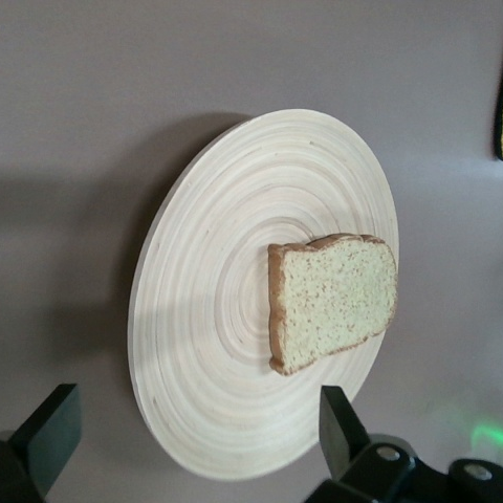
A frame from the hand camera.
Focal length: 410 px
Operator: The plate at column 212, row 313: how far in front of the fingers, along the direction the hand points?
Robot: Approx. 15.5 centimeters.
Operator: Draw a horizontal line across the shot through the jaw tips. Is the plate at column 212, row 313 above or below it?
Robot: Above.
